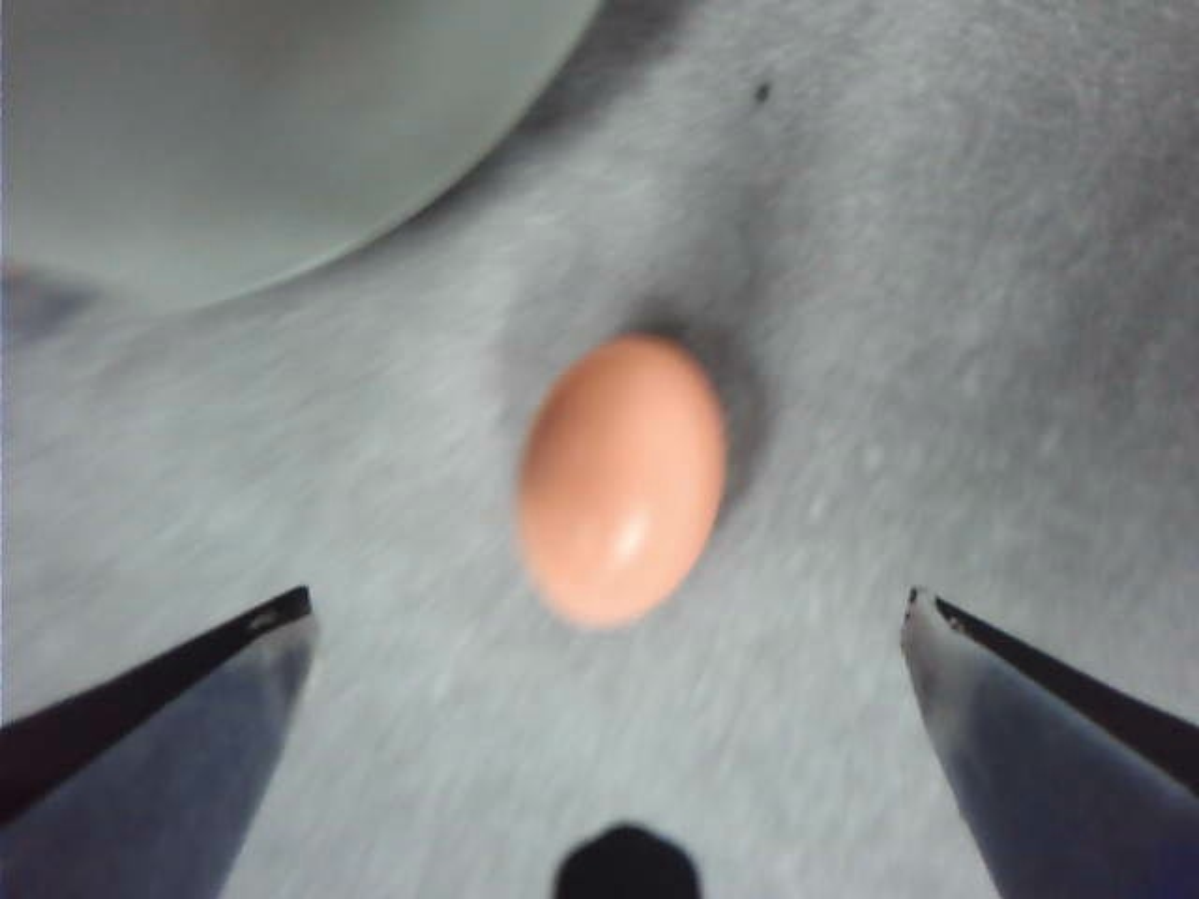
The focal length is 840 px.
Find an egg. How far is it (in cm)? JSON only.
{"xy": [622, 463], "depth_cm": 16.7}
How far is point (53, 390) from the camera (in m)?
0.218
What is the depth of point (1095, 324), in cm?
18.6
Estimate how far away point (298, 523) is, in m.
0.211
